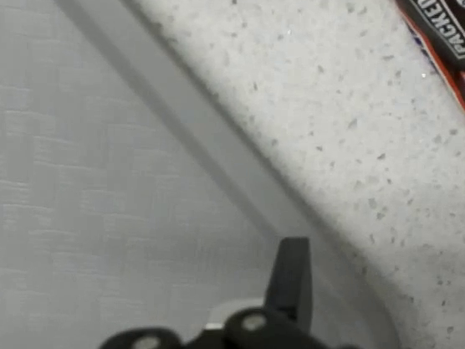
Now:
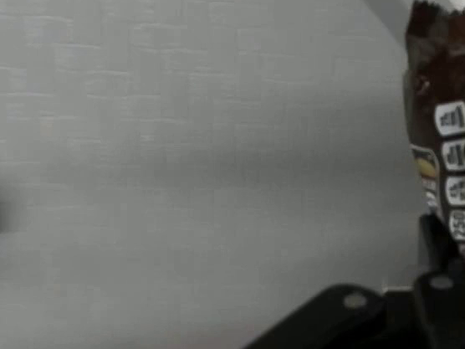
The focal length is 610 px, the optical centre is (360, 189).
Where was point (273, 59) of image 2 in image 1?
[42, 140]
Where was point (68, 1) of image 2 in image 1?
out of view
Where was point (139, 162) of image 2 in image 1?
out of view
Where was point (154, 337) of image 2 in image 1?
out of view
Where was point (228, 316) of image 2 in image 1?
out of view
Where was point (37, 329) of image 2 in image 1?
out of view
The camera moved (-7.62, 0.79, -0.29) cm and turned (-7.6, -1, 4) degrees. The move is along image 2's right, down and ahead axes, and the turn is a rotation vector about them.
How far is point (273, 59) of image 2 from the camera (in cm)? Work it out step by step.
In image 1: (42, 140)
Lens distortion: small
With the camera's turn undone = (42, 140) rotated by (7.6, 1, -4) degrees = (45, 80)
Shift in x = 45 - 273 = -228 px
Pixels from centre = 45 - 360 = -315 px
Depth = (focal length * move right - pixels from centre * move ahead) / shift = (610 * (-7.62) - (-315) * (-0.29)) / (-228) = (-4648.2 - 91.35) / (-228) = -4739.55 / (-228) = 20.8 cm
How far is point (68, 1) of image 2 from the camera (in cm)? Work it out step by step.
In image 1: out of view, so can't triangulate
Estimated depth ~ 19.2 cm
